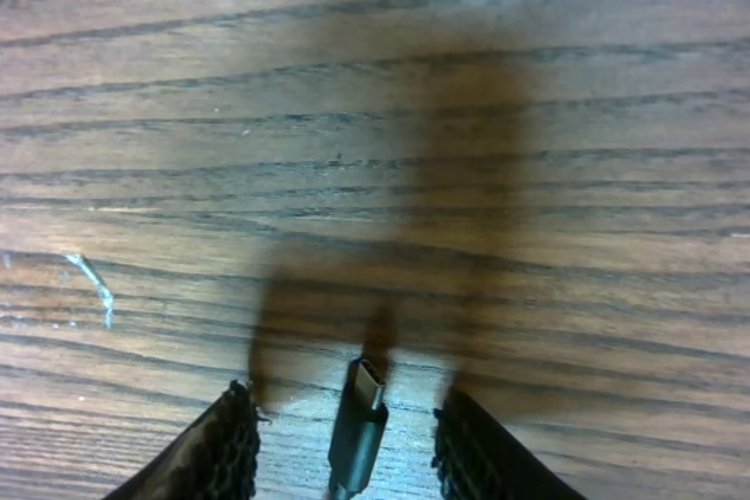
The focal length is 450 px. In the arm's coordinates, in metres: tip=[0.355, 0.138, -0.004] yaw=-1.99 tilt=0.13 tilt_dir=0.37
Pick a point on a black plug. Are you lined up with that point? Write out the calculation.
Black plug: pixel (360, 421)
Where the gripper would land: (357, 412)
Error right in the picture ≈ 0.001 m
Error up in the picture ≈ -0.001 m
Picture right, in the arm's axes = (cos(yaw), sin(yaw)) = (cos(-1.99), sin(-1.99)) = (-0.407, -0.913)
Picture up, in the arm's axes = (-sin(yaw), cos(yaw)) = (0.913, -0.407)
Move = error right × picture right + error up × picture up = 0.001 × (-0.407, -0.913) + (-0.001) × (0.913, -0.407) = (-0.001, -0.001) m
Target = tip + move = (0.355, 0.138) + (-0.001, -0.001) = (0.354, 0.137) m
Distance to move = √((-0.001)² + (-0.001)²) = 0.001 m
Lined up (within 0.02 m)? 0.001 < 0.02, so yes
